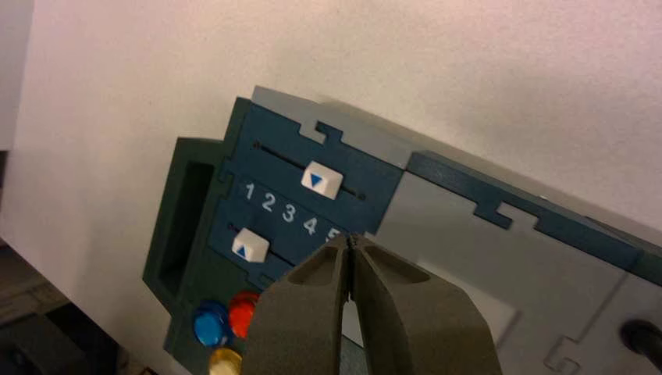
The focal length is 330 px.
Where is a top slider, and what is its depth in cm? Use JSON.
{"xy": [322, 180], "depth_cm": 16.7}
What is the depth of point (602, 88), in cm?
20.0
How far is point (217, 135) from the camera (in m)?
0.316
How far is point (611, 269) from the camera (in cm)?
13.7
